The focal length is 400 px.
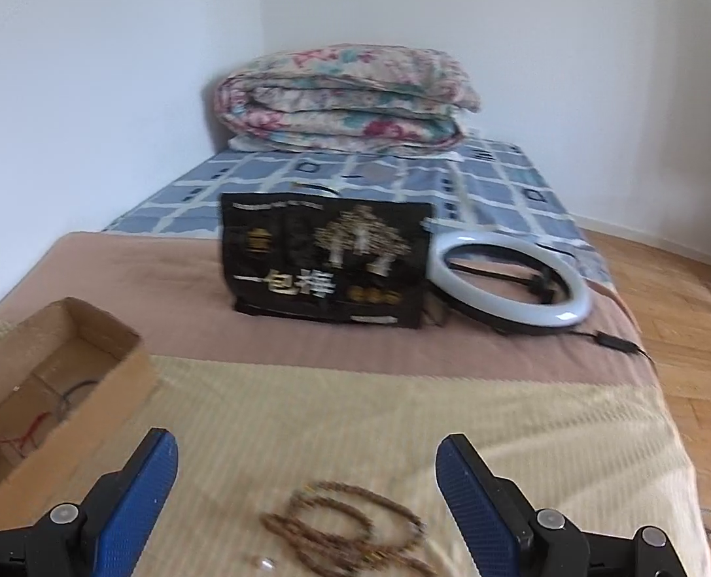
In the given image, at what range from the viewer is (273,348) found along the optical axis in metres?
0.427

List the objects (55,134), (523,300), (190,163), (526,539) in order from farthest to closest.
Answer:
(190,163) → (55,134) → (523,300) → (526,539)

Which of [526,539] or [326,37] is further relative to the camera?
[326,37]

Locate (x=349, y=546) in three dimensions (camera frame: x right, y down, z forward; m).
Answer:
(0.001, 0.180, 0.242)

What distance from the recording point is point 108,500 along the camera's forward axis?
0.215 ft

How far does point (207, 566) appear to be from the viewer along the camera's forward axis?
223 mm

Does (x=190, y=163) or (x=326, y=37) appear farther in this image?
(x=326, y=37)

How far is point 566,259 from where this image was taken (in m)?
0.652

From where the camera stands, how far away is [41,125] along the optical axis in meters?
0.517

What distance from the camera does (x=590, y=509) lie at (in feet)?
0.867

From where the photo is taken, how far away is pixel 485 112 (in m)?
1.408

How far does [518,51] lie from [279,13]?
0.915 metres

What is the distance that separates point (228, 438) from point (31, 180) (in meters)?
0.600

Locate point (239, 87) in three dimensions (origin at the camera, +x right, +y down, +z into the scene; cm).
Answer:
(-31.2, -58.7, 102.6)

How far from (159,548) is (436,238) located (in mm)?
525

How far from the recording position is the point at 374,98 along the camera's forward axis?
1029mm

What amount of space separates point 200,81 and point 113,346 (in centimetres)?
95.1

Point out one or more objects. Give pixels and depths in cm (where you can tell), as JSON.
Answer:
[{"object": "white ring light", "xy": [513, 280]}, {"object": "cardboard box", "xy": [38, 395], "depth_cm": 32.7}, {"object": "red cord", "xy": [29, 434]}, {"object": "brown bead strands", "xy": [356, 538]}, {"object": "black bag", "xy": [323, 264], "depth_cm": 43.8}]
